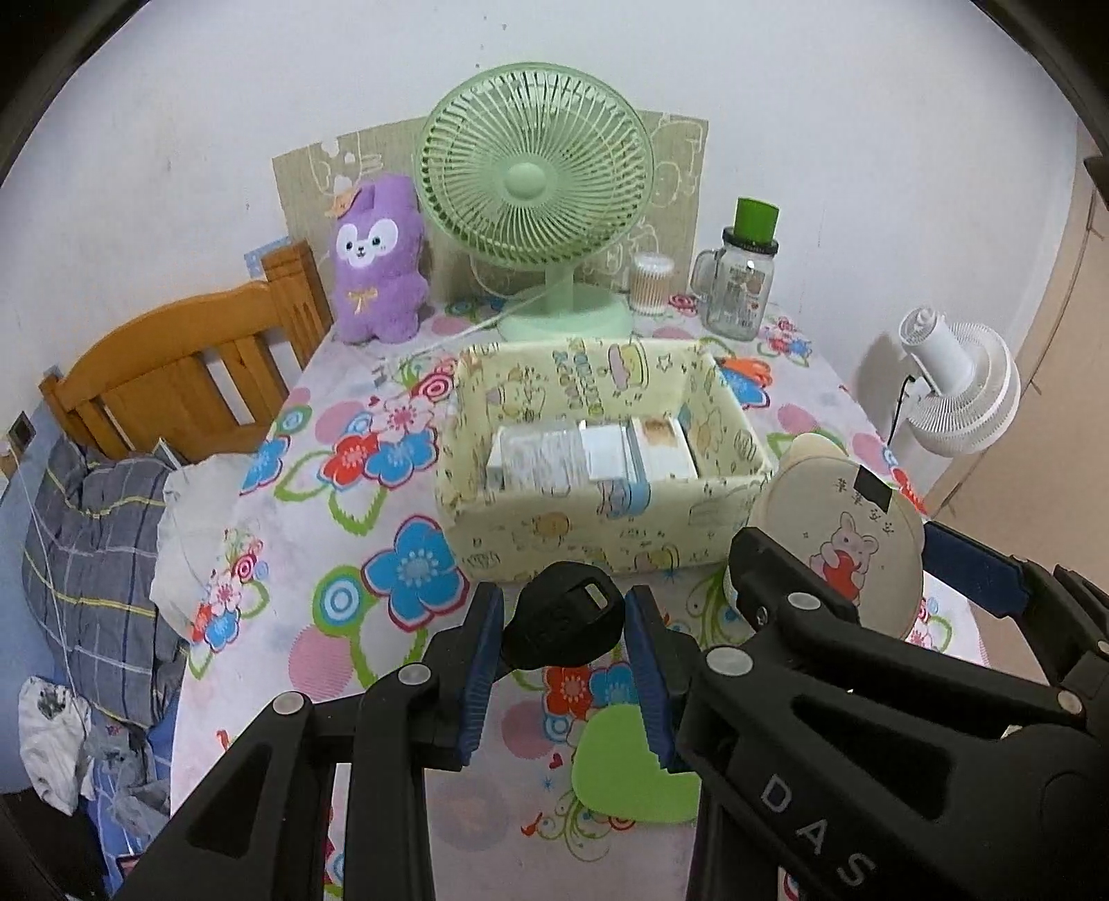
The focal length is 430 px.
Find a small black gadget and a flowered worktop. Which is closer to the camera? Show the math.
Small black gadget: at (563, 617), depth ≈ 11.9 cm
Flowered worktop: at (312, 624), depth ≈ 26.9 cm
Comparison: 11.9 < 26.9
Answer: small black gadget
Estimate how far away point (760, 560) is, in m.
0.10
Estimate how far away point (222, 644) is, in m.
0.25
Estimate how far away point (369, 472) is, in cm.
36.4
